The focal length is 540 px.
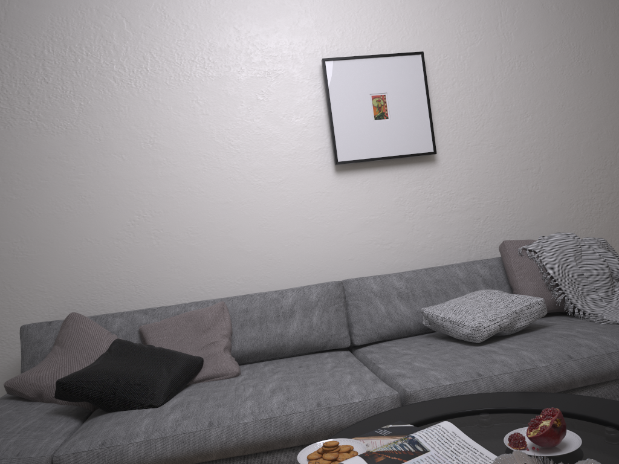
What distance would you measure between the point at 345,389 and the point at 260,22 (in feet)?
6.61

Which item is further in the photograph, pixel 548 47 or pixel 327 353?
pixel 548 47

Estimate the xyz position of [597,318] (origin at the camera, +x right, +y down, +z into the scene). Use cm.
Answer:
(116, 37, 232)

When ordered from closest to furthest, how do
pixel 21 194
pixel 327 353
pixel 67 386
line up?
1. pixel 67 386
2. pixel 327 353
3. pixel 21 194

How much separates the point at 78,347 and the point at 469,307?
1646 millimetres

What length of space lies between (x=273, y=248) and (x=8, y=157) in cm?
139

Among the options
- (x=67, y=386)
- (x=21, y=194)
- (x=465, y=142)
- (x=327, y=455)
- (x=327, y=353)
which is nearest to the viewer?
(x=327, y=455)

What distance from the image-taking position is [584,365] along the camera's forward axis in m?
1.89

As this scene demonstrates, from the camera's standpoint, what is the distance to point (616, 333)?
2067mm

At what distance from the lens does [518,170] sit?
10.3 ft

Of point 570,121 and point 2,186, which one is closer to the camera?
point 2,186

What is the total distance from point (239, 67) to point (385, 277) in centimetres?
136

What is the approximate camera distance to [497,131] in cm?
311

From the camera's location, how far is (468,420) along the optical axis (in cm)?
144

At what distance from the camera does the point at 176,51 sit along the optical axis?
2.81m

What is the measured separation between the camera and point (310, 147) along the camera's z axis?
2.92 meters

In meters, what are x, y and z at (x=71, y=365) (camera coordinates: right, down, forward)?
(-1.04, 0.54, 2.15)

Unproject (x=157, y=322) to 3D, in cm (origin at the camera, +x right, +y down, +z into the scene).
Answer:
(-77, 40, 238)

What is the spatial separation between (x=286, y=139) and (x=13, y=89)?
137 centimetres

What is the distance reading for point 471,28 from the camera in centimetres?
310

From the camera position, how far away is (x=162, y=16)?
280cm

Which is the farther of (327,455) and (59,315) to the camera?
(59,315)

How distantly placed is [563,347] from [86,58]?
8.51ft
